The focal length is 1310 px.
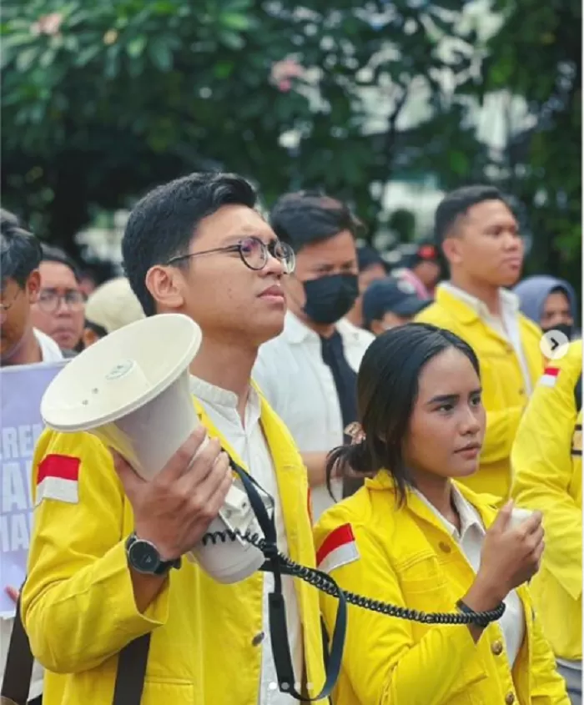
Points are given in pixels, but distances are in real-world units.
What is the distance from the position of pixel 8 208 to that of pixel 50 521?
38.3 ft

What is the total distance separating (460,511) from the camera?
3.05 m

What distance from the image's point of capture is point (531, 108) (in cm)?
1141

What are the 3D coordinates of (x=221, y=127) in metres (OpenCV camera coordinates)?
(-0.55, -1.77, 10.27)

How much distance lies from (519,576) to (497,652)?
10.2 inches

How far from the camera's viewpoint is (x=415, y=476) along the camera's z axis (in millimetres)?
3021

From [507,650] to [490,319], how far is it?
9.21ft

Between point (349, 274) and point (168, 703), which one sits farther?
point (349, 274)

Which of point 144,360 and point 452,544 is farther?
point 452,544

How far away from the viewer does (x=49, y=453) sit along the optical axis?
239 cm

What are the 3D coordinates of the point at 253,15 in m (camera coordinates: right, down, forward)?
(-0.28, -2.45, 9.52)

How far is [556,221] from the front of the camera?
1095cm

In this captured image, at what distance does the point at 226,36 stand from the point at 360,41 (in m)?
1.30

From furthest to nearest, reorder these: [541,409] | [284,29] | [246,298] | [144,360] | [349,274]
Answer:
[284,29]
[349,274]
[541,409]
[246,298]
[144,360]

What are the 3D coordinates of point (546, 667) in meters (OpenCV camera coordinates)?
(0.58, 0.73, 3.01)

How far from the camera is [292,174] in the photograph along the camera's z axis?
1041cm

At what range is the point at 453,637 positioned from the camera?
264 centimetres

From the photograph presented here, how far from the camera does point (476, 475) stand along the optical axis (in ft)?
16.2

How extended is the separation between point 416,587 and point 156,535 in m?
0.87

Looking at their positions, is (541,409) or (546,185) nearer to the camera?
(541,409)

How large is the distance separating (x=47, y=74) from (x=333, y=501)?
5946 mm

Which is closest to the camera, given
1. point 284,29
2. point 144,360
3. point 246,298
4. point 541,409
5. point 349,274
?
point 144,360

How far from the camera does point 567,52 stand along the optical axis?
10859 mm
